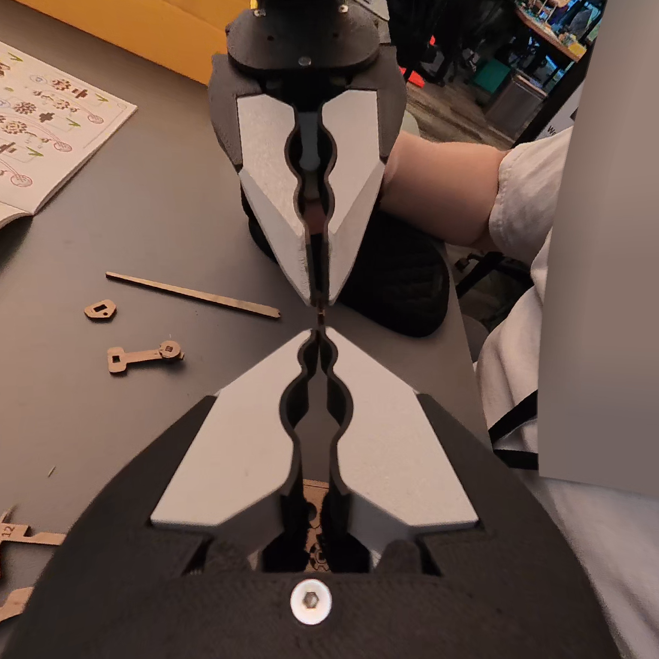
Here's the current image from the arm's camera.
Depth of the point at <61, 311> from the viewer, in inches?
7.1
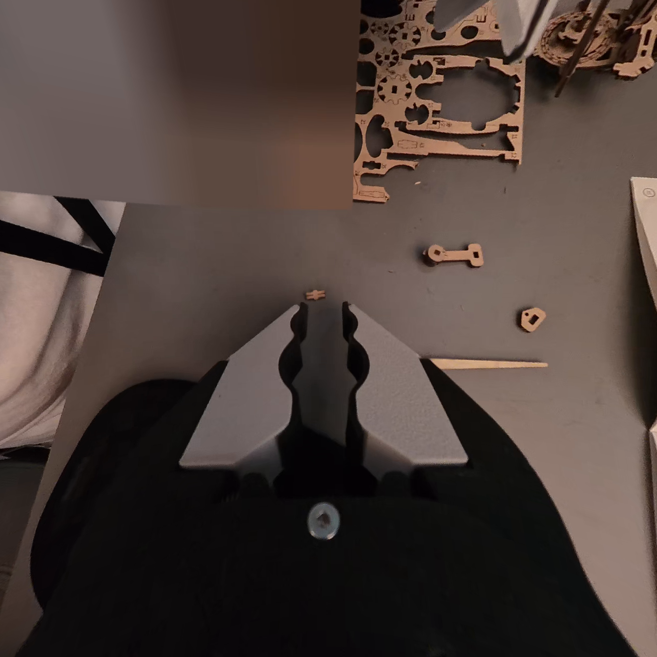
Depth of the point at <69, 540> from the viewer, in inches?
5.4
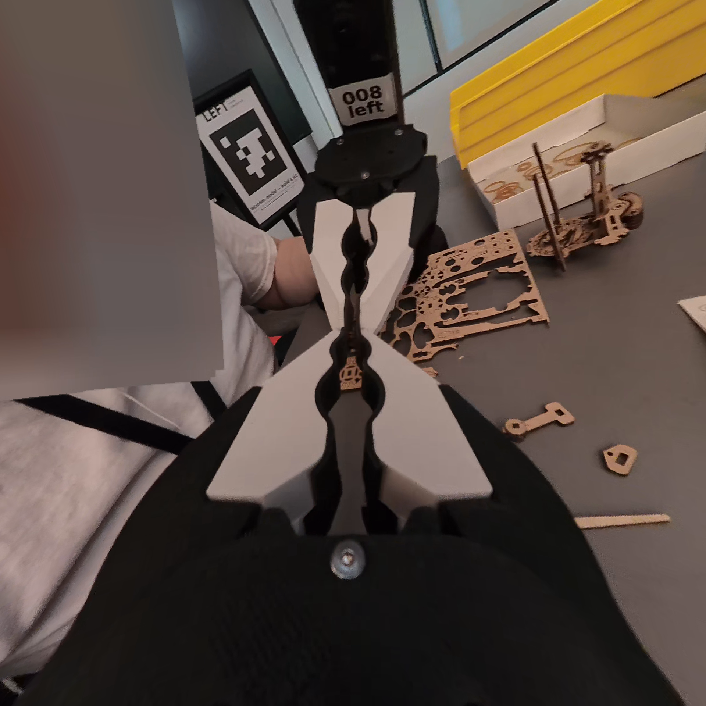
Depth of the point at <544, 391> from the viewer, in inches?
7.2
